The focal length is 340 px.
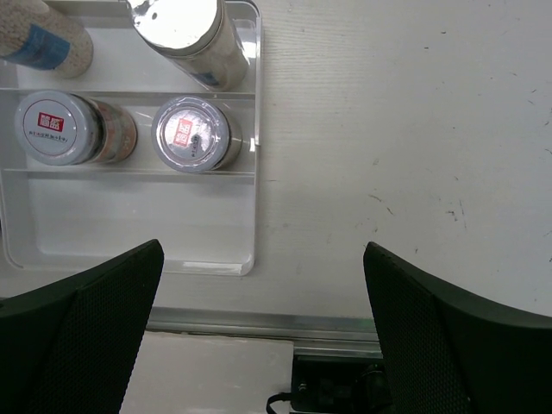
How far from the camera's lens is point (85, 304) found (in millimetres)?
91

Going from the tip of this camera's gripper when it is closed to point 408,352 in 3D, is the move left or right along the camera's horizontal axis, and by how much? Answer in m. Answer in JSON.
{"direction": "right", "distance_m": 0.045}

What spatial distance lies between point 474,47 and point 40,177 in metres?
0.486

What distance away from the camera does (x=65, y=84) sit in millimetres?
358

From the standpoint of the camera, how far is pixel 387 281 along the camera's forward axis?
116 millimetres

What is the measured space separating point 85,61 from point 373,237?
1.170 ft

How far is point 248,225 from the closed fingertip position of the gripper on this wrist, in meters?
0.230

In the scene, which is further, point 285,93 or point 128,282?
point 285,93

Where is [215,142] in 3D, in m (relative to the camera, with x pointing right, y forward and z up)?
(-0.049, 0.270, 0.055)

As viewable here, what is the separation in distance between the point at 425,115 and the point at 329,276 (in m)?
0.203

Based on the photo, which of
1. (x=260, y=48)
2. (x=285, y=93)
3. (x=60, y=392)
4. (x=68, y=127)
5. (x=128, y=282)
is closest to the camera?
(x=60, y=392)

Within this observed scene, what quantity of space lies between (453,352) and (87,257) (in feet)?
1.346

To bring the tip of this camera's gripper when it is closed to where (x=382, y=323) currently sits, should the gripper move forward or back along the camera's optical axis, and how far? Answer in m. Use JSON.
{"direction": "back", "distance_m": 0.028}

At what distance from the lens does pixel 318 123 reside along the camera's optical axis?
0.360 metres

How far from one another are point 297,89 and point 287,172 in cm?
8.7

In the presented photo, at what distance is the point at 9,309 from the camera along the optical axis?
0.248ft

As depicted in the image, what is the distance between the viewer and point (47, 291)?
9.0cm

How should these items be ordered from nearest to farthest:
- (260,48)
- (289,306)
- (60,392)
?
(60,392)
(260,48)
(289,306)

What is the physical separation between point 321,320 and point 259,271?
0.310 ft

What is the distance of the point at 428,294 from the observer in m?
0.088

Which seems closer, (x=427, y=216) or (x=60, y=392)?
(x=60, y=392)

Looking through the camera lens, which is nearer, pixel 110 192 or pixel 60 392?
pixel 60 392

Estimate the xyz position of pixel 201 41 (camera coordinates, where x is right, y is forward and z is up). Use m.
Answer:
(-0.047, 0.211, 0.107)

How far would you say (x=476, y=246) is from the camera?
0.372 m

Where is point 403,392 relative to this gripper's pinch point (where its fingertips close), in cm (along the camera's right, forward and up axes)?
(4.5, -4.7, -3.9)

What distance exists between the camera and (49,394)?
78 millimetres

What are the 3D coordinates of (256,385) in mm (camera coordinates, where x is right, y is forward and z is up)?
(-24, 407, -210)
